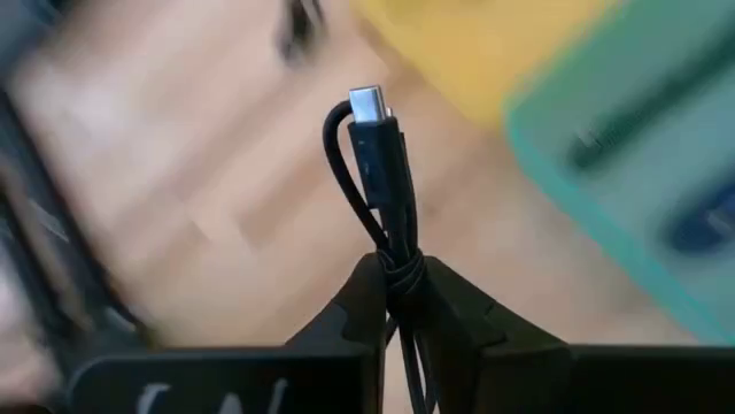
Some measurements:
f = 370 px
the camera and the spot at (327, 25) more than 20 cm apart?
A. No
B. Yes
B.
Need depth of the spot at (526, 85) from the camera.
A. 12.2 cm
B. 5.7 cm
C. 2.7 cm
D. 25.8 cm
D.
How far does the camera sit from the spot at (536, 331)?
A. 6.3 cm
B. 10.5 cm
A.
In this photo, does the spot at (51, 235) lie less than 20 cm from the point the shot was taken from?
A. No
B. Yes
A.
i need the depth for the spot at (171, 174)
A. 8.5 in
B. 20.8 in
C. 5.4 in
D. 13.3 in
D.
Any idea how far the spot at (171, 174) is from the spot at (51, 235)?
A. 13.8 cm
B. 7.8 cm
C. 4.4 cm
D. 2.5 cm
A.
